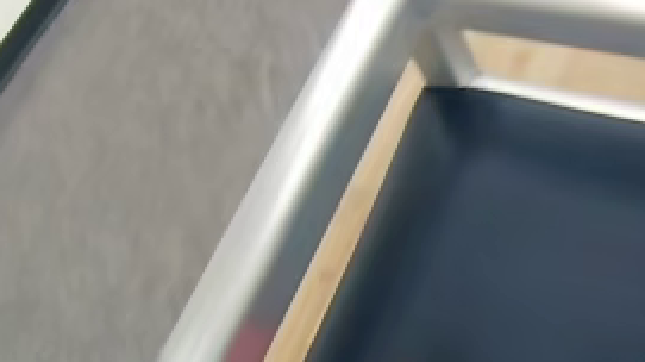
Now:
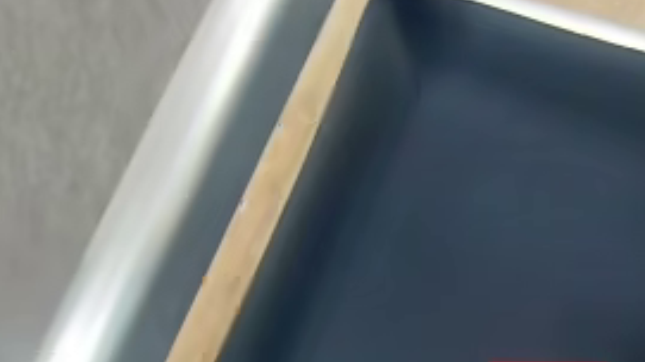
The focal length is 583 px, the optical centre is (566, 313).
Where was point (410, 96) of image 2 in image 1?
[453, 174]
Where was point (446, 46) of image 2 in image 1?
[483, 131]
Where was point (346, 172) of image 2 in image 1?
[398, 241]
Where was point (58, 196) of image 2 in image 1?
[132, 296]
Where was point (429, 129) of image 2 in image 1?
[469, 201]
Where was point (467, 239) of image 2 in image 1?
[504, 293]
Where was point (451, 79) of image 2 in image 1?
[487, 158]
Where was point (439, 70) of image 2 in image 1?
[477, 151]
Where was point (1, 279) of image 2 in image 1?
out of view
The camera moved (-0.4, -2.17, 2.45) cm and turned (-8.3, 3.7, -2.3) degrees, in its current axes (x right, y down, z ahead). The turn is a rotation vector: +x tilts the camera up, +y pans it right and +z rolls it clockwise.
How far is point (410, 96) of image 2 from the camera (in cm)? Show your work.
Match in image 1: (453, 174)
Lens distortion: small
Corrected for the turn = (453, 174) rotated by (8.3, -3.7, 2.3) degrees = (415, 72)
Parallax in y = 72 - 96 = -24 px
Pixels from centre = 72 - 313 = -241 px
Depth = (focal length * move down - pixels from centre * move ahead) / parallax = (583 * (-2.17) - (-241) * 2.45) / (-24) = (-1265.11 - (-590.45)) / (-24) = -674.66 / (-24) = 28.1 cm
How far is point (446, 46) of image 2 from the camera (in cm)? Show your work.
Match in image 1: (483, 131)
Lens distortion: small
Corrected for the turn = (483, 131) rotated by (8.3, -3.7, 2.3) degrees = (448, 26)
Parallax in y = 26 - 46 = -20 px
Pixels from centre = 26 - 313 = -287 px
Depth = (focal length * move down - pixels from centre * move ahead) / parallax = (583 * (-2.17) - (-287) * 2.45) / (-20) = (-1265.11 - (-703.15)) / (-20) = -561.96 / (-20) = 28.1 cm
